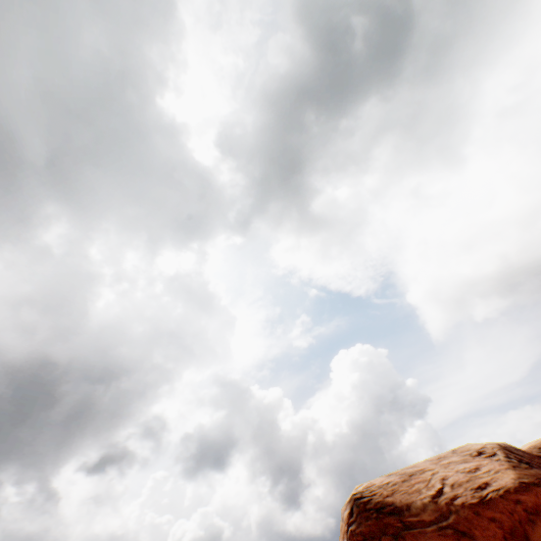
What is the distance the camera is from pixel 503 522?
12.3 metres

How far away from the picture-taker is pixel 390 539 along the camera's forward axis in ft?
43.9

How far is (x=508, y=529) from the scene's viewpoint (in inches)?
481

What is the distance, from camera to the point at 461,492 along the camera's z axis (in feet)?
46.0

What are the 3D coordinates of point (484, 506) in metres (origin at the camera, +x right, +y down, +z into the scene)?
(8.47, 9.34, 12.98)

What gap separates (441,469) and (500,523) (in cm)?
400

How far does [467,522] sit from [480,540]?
60 centimetres

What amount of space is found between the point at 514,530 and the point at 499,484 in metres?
1.76

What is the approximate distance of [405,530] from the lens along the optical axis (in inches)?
524

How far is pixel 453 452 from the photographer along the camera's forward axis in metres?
19.1

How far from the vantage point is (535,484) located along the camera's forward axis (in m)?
13.4

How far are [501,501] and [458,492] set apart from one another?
1.62 meters

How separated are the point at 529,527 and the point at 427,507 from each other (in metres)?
3.41

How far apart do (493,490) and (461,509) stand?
1.64 meters

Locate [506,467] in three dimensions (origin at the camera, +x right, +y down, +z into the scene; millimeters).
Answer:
(10743, 8967, 14921)

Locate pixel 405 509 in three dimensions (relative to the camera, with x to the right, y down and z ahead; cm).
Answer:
(581, 1033, 1408)

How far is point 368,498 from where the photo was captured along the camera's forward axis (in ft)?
49.8

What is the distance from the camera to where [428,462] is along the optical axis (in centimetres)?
1860
